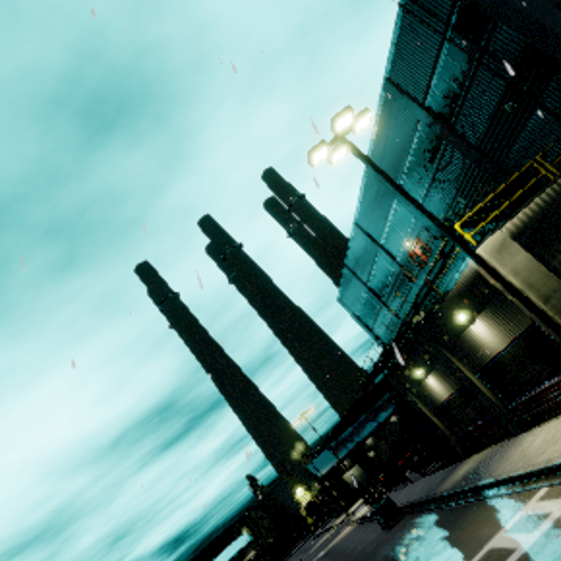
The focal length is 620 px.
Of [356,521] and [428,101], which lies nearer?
[428,101]

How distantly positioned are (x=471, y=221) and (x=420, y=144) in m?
5.60

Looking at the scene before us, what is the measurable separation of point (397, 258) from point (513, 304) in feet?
81.4

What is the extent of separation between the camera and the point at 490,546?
15343 mm

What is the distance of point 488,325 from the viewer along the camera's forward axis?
70.7 ft

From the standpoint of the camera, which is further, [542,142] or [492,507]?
[542,142]

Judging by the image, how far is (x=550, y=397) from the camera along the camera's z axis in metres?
21.5

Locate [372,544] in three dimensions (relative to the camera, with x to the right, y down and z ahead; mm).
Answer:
(4515, 13334, 34611)

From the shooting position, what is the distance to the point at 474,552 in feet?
52.5

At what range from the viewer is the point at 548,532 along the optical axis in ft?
42.1

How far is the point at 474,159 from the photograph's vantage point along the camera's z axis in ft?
96.4

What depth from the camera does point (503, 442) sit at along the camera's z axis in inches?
1065

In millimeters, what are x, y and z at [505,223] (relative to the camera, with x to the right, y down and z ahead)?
(6428, -1812, 18667)

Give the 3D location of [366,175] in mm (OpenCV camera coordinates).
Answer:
(5283, -6920, 39332)

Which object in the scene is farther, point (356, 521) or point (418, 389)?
point (356, 521)

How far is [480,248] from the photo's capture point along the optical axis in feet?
60.4

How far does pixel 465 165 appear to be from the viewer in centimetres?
3066

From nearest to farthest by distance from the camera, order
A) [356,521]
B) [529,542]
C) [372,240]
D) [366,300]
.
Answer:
[529,542], [372,240], [366,300], [356,521]

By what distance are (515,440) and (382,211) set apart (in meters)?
20.0

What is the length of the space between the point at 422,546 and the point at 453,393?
25.7 ft

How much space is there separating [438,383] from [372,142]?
14229 millimetres

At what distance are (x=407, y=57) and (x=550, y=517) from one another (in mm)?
21063

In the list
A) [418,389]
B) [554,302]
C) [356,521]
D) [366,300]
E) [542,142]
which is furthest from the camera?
[356,521]
